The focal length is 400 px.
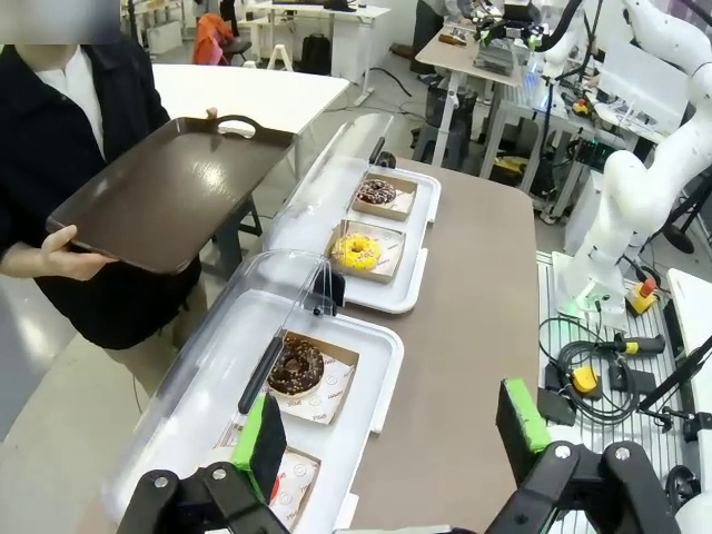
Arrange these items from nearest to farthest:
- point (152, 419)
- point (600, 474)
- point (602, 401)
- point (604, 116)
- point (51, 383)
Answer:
point (600, 474) → point (152, 419) → point (602, 401) → point (51, 383) → point (604, 116)

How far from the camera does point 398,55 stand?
445.9 cm

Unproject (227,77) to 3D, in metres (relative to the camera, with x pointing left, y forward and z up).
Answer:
(0.527, 1.482, 0.807)

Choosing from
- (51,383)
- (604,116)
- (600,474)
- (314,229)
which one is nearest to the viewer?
(600,474)

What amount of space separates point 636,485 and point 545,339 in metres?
0.905

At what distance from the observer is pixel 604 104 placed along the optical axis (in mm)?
1966

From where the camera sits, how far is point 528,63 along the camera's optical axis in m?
2.469

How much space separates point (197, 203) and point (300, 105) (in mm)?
929

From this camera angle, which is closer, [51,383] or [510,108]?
[51,383]

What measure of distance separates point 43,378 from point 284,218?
1563 mm

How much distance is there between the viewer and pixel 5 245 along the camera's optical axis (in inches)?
16.98

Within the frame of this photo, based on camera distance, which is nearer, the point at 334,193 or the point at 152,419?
the point at 152,419

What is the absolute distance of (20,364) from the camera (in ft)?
4.641

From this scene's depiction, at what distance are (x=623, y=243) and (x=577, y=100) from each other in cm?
204.7

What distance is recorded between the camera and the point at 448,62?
6.346ft

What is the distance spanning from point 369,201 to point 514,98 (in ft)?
5.638

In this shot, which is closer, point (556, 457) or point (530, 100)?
point (556, 457)

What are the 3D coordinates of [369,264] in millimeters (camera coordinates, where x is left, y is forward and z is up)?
(-28, 754, 16)

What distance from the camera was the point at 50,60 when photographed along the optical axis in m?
0.399

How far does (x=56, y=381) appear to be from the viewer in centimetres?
140.2

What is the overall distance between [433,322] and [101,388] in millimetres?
1460

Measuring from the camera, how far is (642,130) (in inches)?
70.03

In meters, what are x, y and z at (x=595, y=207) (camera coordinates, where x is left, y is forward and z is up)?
(-1.367, 2.000, 0.371)
